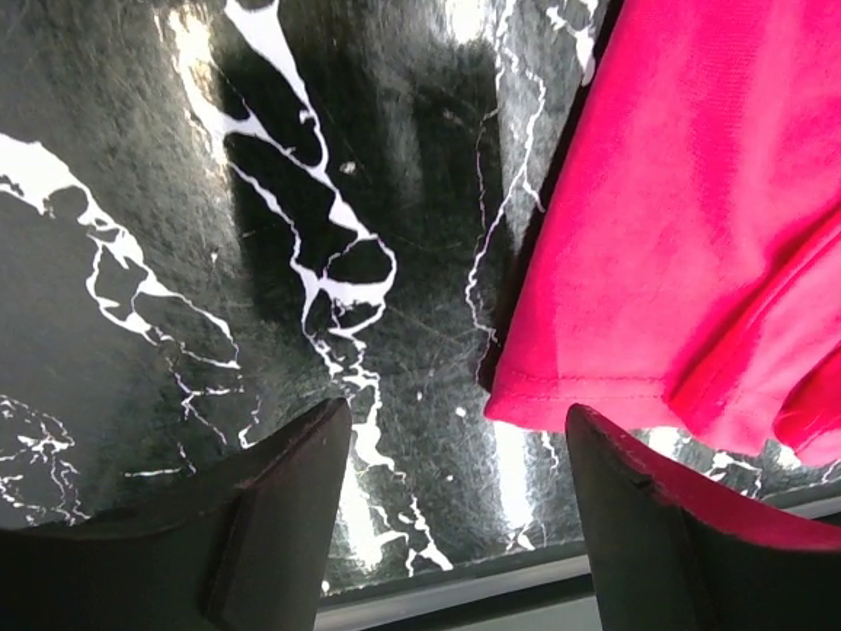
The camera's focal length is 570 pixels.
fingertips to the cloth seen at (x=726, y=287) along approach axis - 3 centimetres
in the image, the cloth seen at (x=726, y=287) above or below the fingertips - above
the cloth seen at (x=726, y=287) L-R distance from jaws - 8 centimetres right
